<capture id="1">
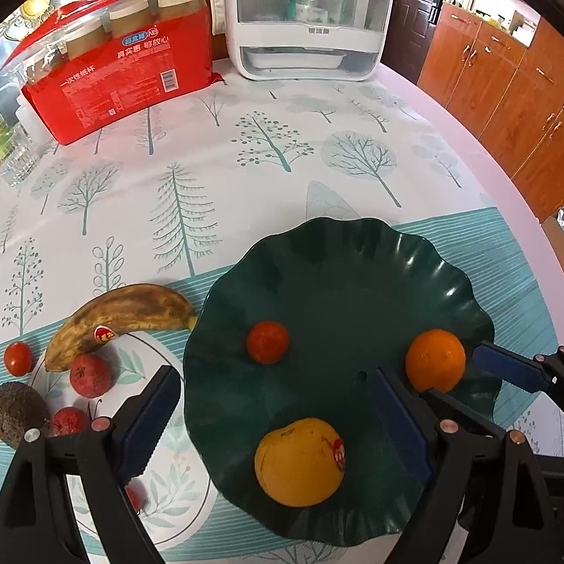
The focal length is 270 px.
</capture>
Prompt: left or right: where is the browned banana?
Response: left

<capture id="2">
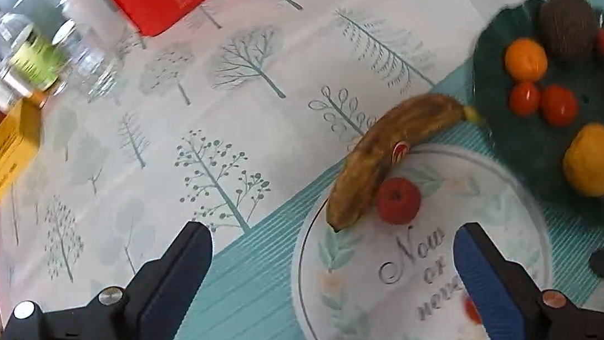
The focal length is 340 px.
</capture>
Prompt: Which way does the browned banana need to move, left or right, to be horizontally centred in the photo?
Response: left

